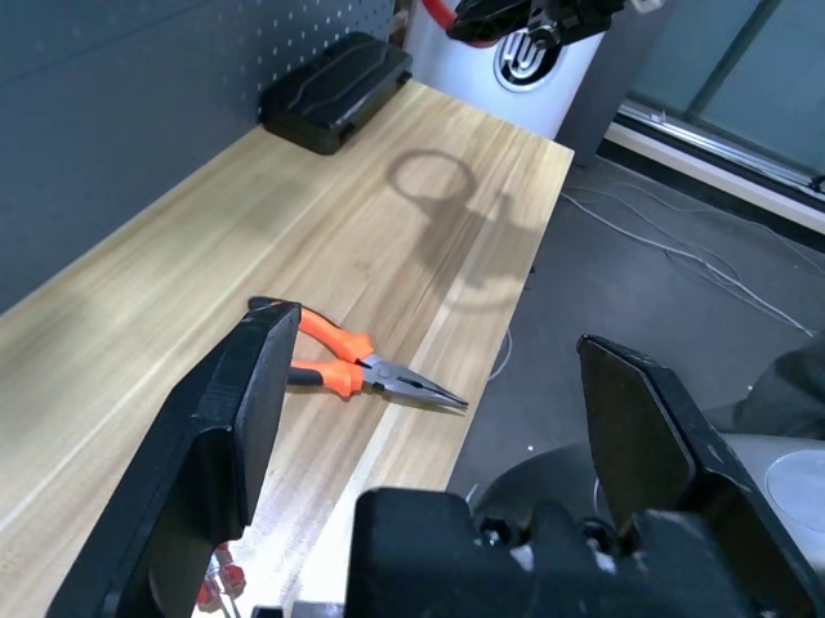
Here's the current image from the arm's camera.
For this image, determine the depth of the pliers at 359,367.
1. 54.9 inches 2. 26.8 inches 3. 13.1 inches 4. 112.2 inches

3

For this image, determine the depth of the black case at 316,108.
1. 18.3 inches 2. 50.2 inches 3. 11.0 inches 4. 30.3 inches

1

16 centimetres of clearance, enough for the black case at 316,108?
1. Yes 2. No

1

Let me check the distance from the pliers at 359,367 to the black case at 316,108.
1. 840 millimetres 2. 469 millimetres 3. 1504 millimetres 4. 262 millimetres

4

